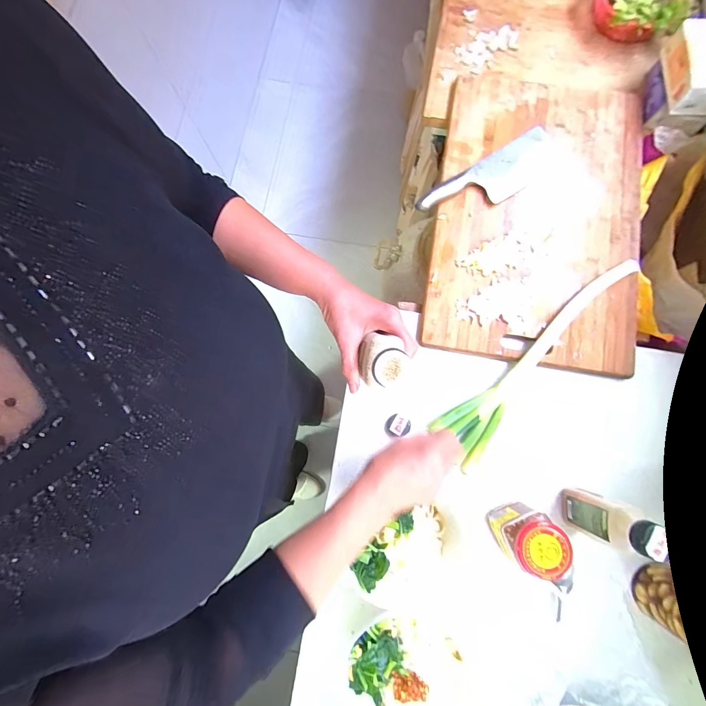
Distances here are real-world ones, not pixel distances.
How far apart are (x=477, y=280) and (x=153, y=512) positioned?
1.904 feet

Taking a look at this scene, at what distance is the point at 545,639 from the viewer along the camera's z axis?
0.481m

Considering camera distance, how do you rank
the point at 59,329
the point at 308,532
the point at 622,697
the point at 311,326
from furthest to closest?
the point at 311,326
the point at 622,697
the point at 308,532
the point at 59,329

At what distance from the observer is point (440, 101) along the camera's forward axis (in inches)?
27.42

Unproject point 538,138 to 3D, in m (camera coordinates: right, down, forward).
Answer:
(0.369, -0.428, 0.670)

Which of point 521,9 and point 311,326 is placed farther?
point 311,326

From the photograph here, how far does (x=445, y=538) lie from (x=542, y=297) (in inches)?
17.10

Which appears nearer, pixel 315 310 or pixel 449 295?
pixel 449 295

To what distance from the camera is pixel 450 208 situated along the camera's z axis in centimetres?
63.5

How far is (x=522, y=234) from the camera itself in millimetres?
626

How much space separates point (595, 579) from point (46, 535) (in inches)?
25.98

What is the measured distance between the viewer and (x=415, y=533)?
0.504 meters

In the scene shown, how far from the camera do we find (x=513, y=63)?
73.7cm

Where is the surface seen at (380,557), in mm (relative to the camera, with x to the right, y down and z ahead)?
(41, 297, 489)

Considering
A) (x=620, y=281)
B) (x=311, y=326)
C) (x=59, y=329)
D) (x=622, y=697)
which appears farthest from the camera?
(x=311, y=326)

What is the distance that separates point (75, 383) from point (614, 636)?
0.680 meters

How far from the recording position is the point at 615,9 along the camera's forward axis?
0.709 metres

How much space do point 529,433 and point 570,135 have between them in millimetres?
585

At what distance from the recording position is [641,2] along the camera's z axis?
2.360ft

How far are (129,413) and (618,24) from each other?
115.0 centimetres

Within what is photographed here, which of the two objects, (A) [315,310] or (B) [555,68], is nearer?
(B) [555,68]

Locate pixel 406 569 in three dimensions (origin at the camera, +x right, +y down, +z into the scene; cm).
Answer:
(7.7, 31.0, 48.2)

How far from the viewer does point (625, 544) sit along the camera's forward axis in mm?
443
